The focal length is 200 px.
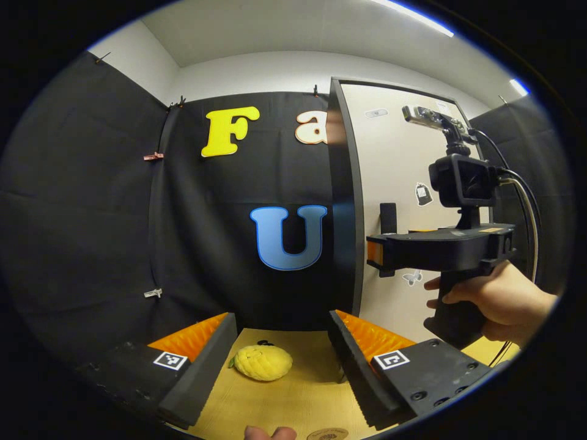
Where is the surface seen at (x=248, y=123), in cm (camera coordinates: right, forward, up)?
(-20.3, 79.7, 51.4)

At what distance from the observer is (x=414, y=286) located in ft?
1.081

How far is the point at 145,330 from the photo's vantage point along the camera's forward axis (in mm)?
532

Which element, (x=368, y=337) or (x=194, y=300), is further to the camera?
(x=194, y=300)

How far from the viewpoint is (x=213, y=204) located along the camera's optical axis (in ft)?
2.560

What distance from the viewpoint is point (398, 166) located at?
332mm

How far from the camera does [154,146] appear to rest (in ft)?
2.345

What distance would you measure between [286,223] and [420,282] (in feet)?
1.837

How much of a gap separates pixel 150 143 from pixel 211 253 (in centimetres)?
67.9

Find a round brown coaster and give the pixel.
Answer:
[326,434]

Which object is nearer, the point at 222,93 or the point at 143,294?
the point at 143,294

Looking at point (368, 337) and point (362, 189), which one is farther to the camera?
point (362, 189)

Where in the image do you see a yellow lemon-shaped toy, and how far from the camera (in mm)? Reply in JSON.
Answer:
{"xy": [263, 362], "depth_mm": 429}

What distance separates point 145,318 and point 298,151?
1080 mm

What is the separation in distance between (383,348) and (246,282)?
2.541ft

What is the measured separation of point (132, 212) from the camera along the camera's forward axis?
601mm

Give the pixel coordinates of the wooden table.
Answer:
[288,397]

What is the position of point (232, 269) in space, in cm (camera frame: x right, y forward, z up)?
(-25.7, 77.8, -23.8)

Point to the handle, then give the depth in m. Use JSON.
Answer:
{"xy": [388, 218], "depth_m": 0.325}

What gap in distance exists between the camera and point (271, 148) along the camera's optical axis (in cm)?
79.8

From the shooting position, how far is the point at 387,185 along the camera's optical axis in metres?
0.335
